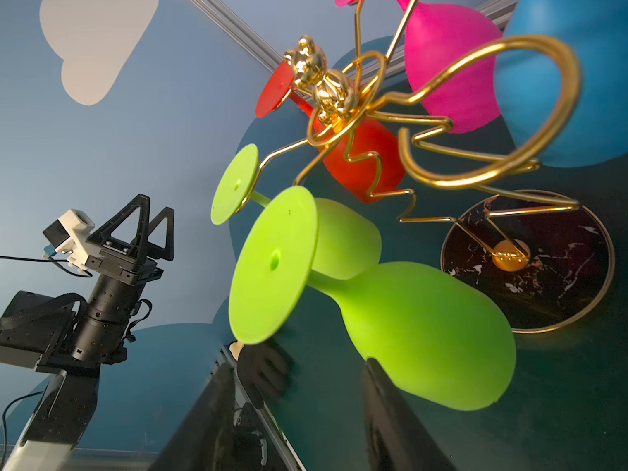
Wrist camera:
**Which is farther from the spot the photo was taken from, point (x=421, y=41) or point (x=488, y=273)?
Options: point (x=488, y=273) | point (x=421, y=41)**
point (x=488, y=273)

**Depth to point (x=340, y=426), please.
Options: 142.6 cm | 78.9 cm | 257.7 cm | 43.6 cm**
43.6 cm

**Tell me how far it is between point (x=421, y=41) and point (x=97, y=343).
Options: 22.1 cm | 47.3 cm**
47.3 cm

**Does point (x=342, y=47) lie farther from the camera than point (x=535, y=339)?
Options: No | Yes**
Yes

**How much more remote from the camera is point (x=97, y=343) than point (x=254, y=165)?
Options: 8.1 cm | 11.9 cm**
11.9 cm

